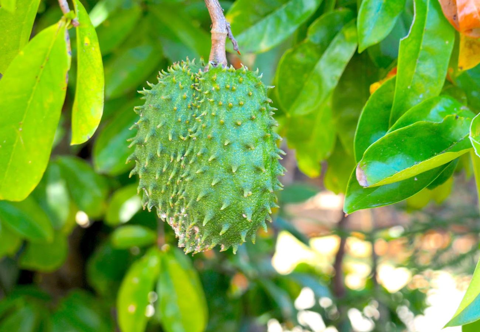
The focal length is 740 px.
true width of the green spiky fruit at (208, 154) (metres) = 0.129
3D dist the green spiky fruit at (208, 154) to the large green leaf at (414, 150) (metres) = 0.168
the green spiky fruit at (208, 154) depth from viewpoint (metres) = 0.618
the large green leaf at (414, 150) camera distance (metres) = 0.595
